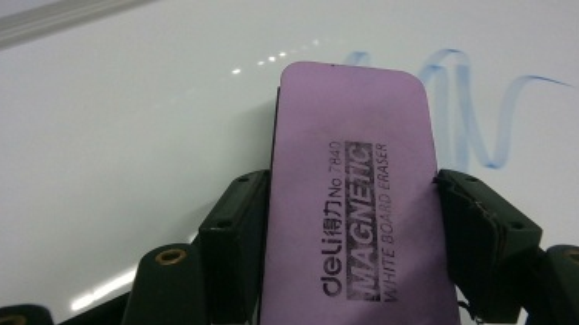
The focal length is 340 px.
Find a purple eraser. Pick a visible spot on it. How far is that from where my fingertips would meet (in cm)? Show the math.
Where the fingertips would meet: at (350, 207), depth ≈ 11.4 cm
Purple eraser: at (359, 307), depth ≈ 7.6 cm
Ahead = object depth − fingertip depth = 7.6 − 11.4 = -3.8 cm
Right of the fingertips ≈ -0.1 cm
Down from the fingertips ≈ 2.0 cm
Distance = √(ahead² + right² + down²) = √((-3.8)² + (-0.1)² + 2.0²) = 4.3 cm
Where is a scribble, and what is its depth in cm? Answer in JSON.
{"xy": [433, 74], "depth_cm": 15.9}
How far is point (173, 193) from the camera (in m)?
0.121
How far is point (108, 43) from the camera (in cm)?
14.7
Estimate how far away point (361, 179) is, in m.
0.089
